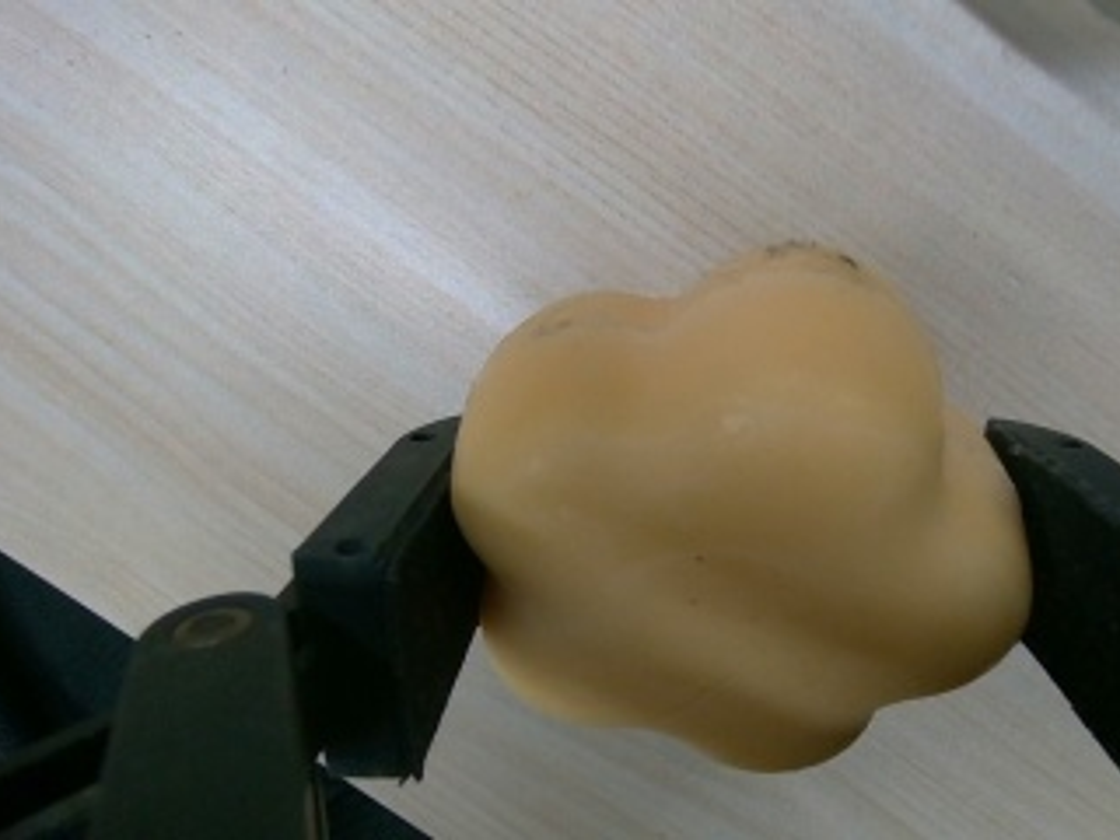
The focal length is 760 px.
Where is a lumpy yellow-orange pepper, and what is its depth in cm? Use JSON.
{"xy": [736, 505], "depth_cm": 6.9}
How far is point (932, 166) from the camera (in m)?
0.132
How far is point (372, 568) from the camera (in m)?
0.066
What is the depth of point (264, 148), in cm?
14.3
